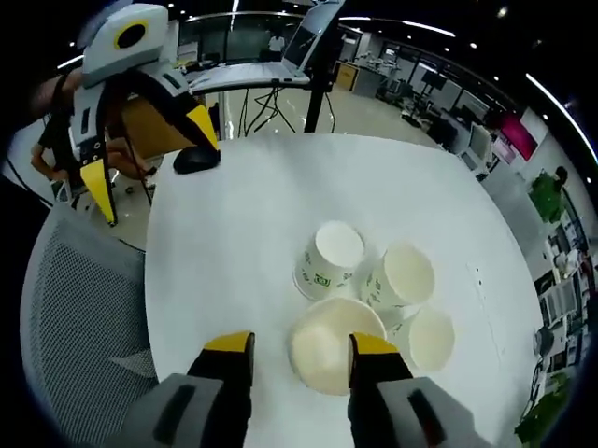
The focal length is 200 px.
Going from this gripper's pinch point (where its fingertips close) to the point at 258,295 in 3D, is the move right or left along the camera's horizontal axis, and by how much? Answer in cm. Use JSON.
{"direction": "left", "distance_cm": 6.2}

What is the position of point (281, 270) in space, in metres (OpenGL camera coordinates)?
(-0.024, -0.041, -0.253)

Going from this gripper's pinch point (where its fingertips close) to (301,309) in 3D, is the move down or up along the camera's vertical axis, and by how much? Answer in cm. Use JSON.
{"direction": "down", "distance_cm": 3.1}

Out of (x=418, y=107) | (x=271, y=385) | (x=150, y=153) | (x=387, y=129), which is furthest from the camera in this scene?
(x=418, y=107)

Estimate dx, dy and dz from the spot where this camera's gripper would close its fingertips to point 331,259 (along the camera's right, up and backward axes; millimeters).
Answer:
(17, 37, -48)

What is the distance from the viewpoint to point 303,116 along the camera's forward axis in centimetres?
209.6

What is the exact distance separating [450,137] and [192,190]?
4084 millimetres

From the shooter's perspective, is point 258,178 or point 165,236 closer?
point 165,236

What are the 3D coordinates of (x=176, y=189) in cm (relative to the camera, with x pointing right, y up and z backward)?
(-22.4, 9.0, -29.7)

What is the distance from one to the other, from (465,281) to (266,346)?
15.78 inches

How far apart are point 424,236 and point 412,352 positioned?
0.267 metres

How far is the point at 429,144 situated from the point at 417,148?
3.073 metres

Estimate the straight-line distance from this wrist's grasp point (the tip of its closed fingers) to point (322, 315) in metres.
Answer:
0.016

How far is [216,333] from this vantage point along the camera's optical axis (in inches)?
7.69

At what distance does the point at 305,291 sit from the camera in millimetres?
236

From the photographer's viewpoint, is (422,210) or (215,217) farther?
(422,210)

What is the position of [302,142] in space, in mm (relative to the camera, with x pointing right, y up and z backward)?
(6, 231, -431)

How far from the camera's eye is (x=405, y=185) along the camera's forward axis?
0.414m

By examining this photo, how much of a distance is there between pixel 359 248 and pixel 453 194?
0.524 metres

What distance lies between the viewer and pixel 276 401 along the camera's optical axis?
0.164 m

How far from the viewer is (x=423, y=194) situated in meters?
0.412

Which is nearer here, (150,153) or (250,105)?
(150,153)

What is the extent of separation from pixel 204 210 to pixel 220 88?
256mm

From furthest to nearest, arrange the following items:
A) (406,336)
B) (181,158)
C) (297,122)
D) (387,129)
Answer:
(387,129) > (297,122) > (181,158) > (406,336)

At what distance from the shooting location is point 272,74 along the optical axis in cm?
31.4

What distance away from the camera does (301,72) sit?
29.8cm

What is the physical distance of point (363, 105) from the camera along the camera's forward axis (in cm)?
289.0
